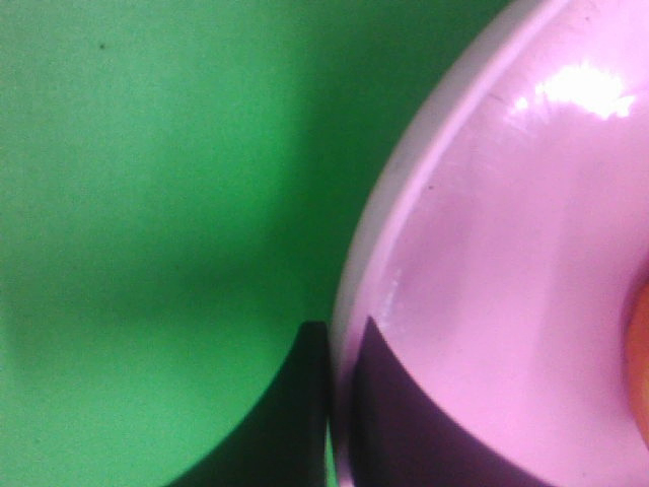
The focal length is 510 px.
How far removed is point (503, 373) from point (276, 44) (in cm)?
10.4

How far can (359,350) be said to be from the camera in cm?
9.8

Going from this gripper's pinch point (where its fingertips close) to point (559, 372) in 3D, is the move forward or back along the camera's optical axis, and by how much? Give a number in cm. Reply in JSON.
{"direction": "forward", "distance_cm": 2.5}

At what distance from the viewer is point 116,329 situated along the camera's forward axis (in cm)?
12.5

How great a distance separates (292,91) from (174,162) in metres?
0.032

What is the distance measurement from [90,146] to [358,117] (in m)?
0.061

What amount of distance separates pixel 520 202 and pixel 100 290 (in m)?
0.103

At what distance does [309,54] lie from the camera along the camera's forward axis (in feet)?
0.380

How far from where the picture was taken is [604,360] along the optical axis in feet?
0.484

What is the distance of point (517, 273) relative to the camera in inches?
5.19

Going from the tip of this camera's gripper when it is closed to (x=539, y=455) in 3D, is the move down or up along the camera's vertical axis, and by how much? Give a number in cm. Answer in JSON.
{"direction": "down", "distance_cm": 3.6}

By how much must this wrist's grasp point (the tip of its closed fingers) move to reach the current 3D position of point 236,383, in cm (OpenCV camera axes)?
(-2.4, 1.1, 1.8)

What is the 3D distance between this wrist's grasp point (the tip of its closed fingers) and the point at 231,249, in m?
0.035

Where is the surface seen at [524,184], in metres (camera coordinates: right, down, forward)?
(0.048, -0.010, 0.123)

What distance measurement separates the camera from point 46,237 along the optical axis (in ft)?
0.375

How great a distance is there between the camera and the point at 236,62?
0.369ft

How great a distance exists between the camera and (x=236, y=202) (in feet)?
0.401

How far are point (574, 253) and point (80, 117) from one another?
0.124m

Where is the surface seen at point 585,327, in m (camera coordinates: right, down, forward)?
(0.073, 0.029, 0.143)

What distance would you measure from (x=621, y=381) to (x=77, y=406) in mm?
151

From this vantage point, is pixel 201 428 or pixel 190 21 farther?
pixel 201 428

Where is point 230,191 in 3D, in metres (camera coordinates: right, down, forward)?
(-0.023, -0.008, 0.121)

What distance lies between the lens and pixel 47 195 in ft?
0.366
